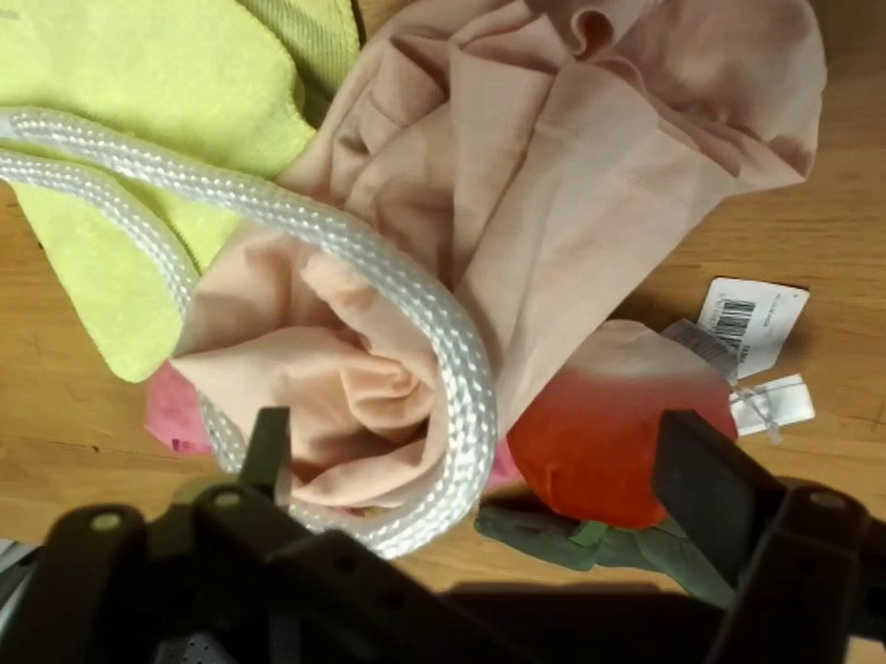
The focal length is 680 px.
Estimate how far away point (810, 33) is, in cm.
19.5
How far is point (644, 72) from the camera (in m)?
0.220
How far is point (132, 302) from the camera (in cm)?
29.1
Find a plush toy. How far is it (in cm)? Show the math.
Location: (614, 419)
Edges: (554, 510), (693, 353)
Size in pixels = sqrt((693 - 554)^2 + (510 - 353)^2) = 210 px
True size ≈ 7.8 cm
Depth = focal length * true size / size in pixels = 680 * 7.8 / 210 = 25.3 cm
